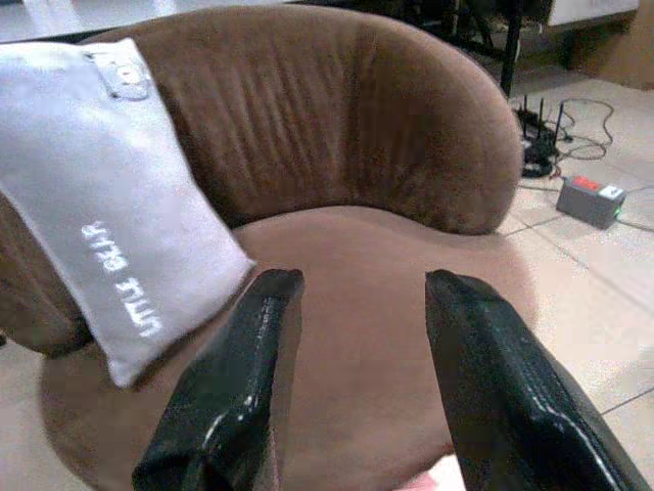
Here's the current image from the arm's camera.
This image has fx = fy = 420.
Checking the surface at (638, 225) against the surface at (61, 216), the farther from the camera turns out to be the surface at (638, 225).
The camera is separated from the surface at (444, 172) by 0.722m.
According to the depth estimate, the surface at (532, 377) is 0.060m from the camera.
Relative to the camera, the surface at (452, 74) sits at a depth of 0.698m.
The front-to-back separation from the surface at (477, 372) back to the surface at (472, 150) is 0.616m.
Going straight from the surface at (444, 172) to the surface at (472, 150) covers 0.061m.
